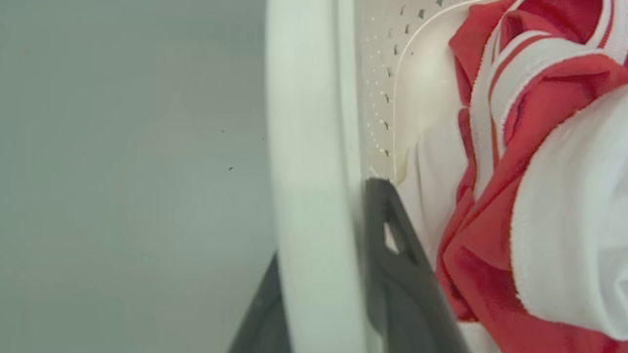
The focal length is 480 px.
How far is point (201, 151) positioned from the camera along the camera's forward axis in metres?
0.247

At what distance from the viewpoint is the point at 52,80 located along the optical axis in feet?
0.845

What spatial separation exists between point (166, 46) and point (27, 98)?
0.258 ft

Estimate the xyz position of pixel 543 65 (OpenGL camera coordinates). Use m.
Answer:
(0.067, 0.032, -0.135)

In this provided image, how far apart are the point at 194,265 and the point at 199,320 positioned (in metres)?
0.027

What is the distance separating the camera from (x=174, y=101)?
0.251 metres

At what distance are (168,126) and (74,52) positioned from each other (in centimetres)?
6.6

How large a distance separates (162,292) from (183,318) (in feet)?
0.055

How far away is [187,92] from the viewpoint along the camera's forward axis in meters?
0.251

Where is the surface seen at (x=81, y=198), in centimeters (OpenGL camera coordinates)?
(-11.9, -1.1, -24.9)

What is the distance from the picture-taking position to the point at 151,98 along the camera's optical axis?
253 millimetres

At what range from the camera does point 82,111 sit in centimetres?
25.5

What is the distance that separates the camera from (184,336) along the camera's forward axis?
23.6 centimetres

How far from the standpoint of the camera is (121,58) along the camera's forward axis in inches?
10.08

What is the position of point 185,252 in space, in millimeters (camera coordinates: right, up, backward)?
(-64, -38, -241)

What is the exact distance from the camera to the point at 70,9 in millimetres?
260

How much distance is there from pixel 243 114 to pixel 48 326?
144mm

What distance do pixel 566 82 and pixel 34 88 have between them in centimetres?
25.4
